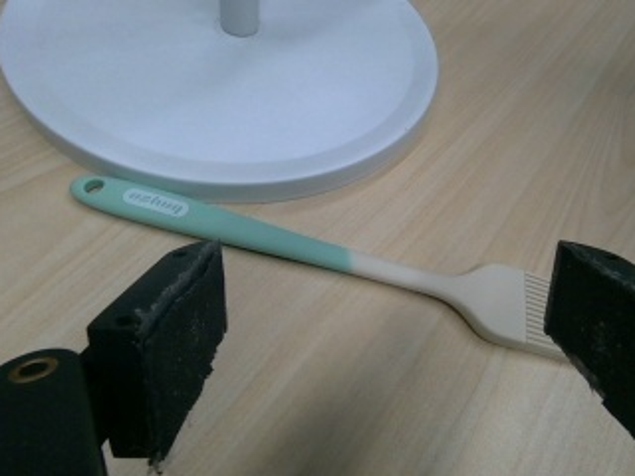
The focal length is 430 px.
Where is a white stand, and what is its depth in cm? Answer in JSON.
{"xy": [221, 100], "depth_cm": 19.1}
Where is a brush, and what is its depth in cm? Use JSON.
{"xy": [497, 294], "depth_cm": 16.3}
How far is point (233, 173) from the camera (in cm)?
16.8
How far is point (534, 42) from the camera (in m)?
0.279
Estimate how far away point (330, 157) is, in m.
0.182
